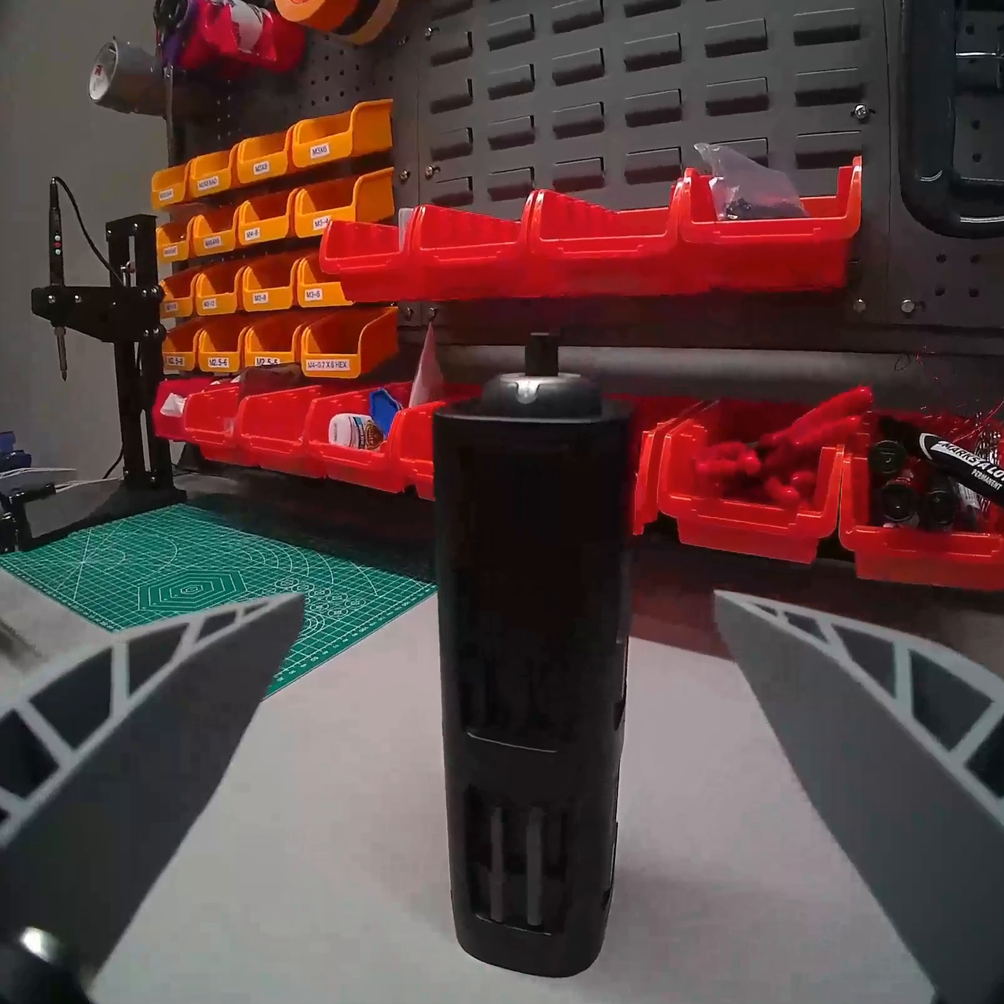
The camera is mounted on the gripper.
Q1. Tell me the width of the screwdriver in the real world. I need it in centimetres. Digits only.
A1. 5.6

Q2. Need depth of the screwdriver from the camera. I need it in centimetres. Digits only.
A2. 17.1

